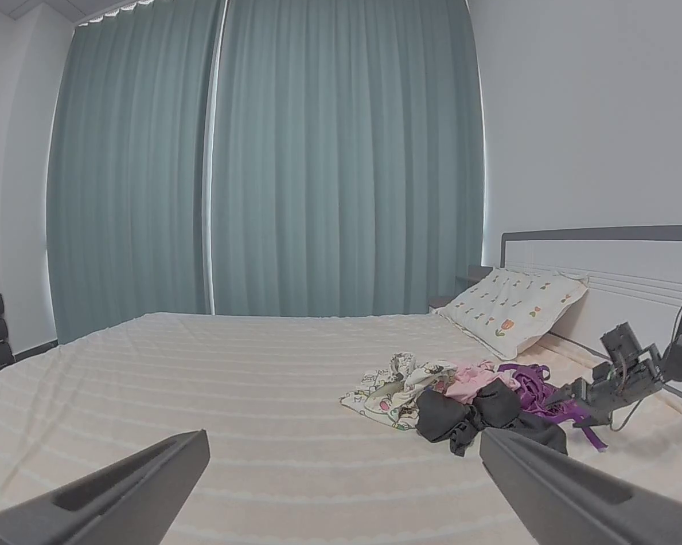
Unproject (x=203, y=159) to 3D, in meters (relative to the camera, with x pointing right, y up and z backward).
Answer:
(-0.902, 0.755, -1.798)

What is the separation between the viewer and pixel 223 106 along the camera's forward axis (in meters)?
1.780

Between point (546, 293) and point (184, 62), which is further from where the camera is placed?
point (184, 62)

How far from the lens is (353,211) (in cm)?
184.2

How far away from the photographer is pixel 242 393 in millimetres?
693

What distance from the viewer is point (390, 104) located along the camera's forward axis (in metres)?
1.779

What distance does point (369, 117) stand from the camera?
1.786 metres

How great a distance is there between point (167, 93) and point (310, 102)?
1.047 metres

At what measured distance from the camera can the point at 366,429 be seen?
1.823 feet

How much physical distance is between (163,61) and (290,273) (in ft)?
6.127

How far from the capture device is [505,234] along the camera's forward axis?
1490 millimetres

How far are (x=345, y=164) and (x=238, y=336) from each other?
122.4 centimetres

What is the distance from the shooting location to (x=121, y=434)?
470 mm

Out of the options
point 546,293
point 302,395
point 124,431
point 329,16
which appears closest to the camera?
point 124,431

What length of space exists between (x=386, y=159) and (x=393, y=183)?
16.0 cm

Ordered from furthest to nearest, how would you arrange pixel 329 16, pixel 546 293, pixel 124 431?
pixel 329 16 → pixel 546 293 → pixel 124 431

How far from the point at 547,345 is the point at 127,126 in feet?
9.288

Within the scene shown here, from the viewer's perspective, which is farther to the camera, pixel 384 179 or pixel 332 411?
pixel 384 179

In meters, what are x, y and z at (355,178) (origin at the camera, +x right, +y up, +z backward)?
(0.088, 0.588, -1.823)

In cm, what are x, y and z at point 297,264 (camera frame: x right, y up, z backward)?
(-27.2, 5.2, -187.2)

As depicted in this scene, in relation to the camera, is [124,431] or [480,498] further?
[124,431]

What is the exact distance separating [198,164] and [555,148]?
201.5cm

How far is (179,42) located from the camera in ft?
5.664
